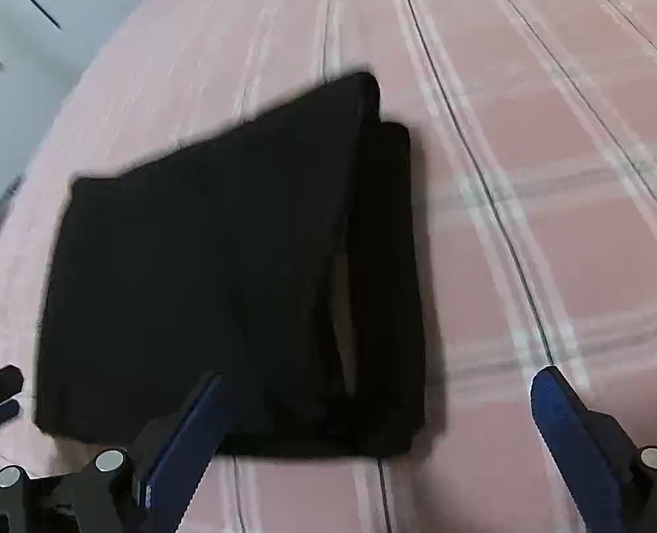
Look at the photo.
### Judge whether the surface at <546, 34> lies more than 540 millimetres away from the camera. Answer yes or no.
No.

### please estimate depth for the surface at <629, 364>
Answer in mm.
About 136 millimetres.

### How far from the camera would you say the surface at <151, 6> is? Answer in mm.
About 1085 millimetres.

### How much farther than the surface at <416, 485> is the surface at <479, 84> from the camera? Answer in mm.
About 78 millimetres.

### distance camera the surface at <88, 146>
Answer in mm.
About 601 millimetres.

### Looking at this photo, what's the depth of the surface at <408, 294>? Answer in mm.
About 193 millimetres.

